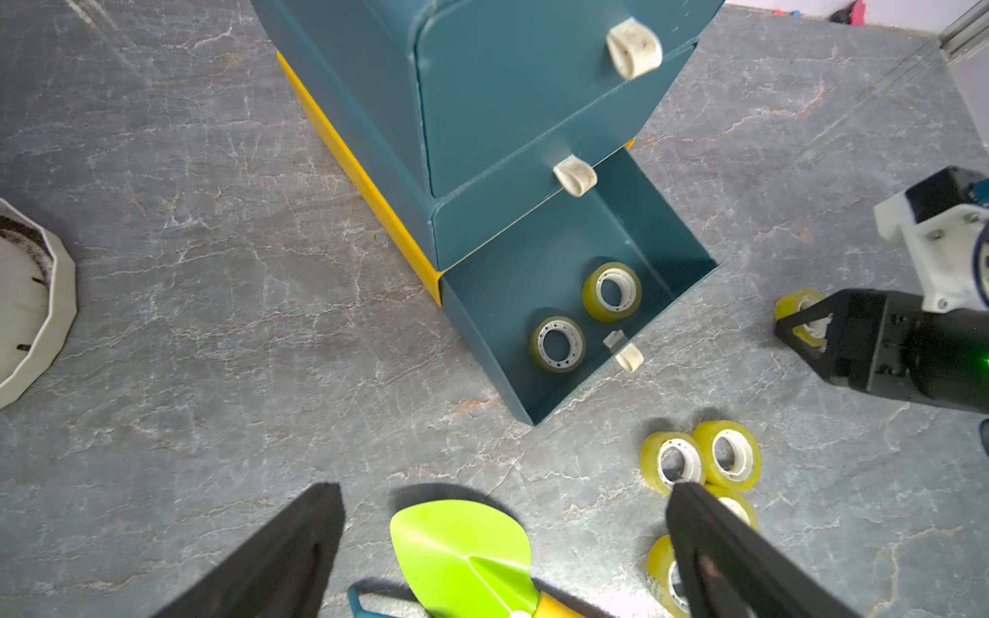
Before the grasp: does the yellow-green tape roll at x=616, y=273 fit within a 1 inch grip aperture? no
Identify the one closer to the camera: the bottom drawer at x=516, y=281 or the shovel at x=461, y=546. the shovel
